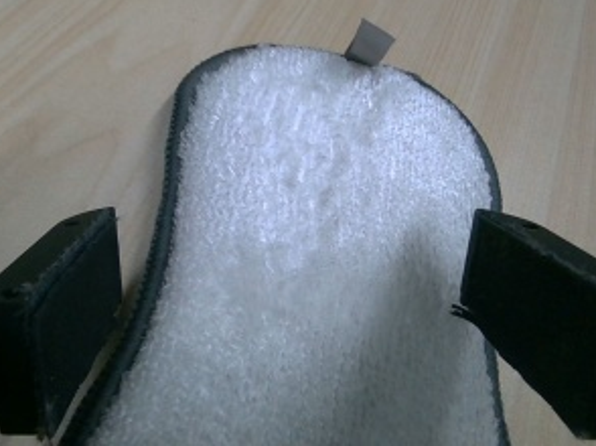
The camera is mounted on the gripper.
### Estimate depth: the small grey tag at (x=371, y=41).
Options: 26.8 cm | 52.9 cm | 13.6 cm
13.6 cm

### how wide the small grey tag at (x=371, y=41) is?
1.2 cm

